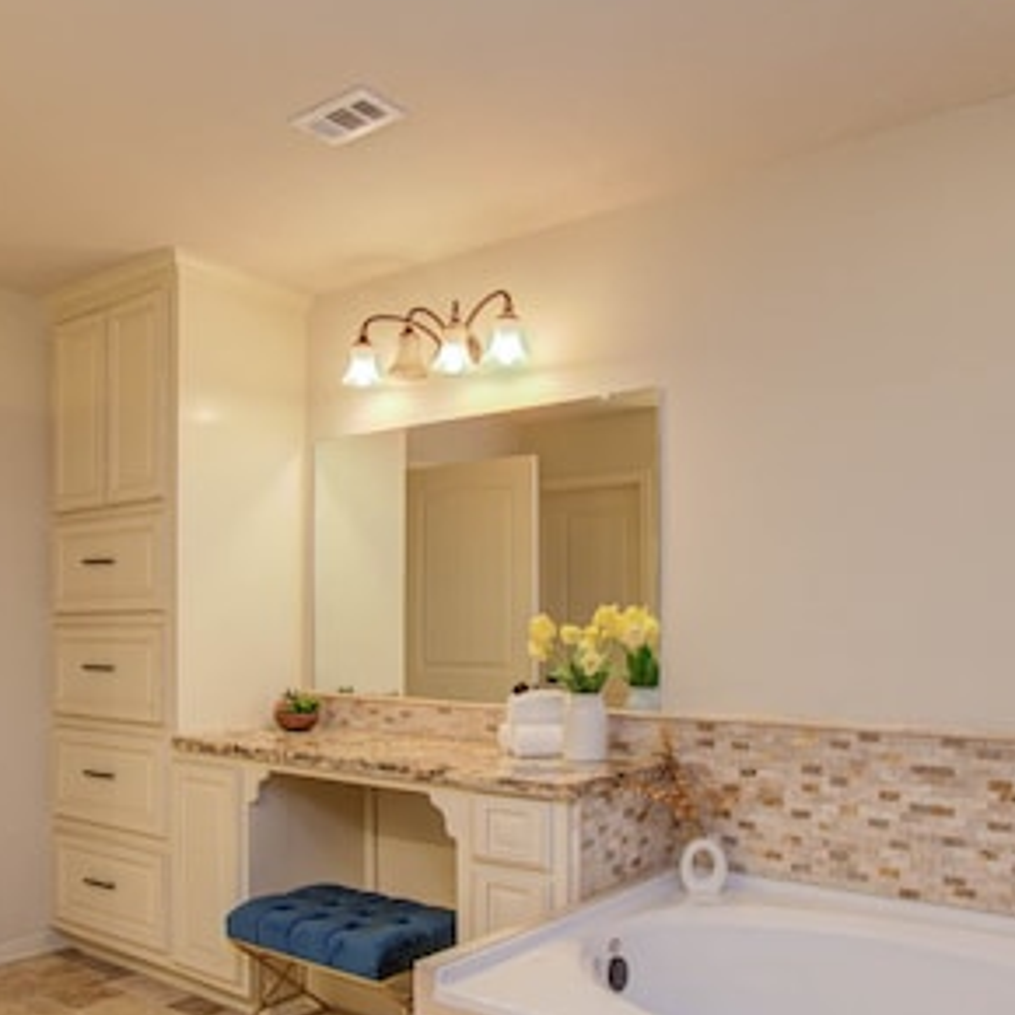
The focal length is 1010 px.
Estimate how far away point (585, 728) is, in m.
2.72
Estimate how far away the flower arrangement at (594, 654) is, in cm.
274.6
